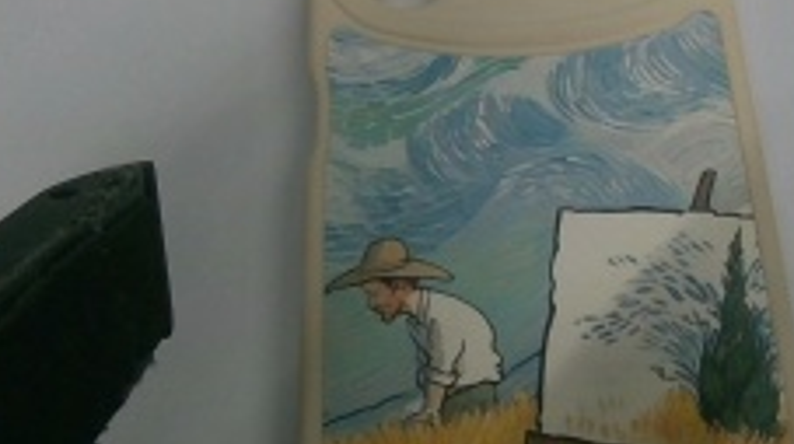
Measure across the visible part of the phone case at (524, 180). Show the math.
True size ~ 8.2 cm
Edges: (313, 180), (764, 180)
Apparent size = 764 - 313 = 451 px
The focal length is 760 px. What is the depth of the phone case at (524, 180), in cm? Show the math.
Distance = focal length * true size / apparent size = 760 * 8.2 / 451 = 13.8 cm
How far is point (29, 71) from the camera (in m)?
0.157
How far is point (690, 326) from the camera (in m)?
0.129
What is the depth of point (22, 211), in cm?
7.5
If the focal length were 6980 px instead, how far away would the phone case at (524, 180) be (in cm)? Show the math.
Distance = focal length * true size / apparent size = 6980 * 8.2 / 451 = 126.9 cm
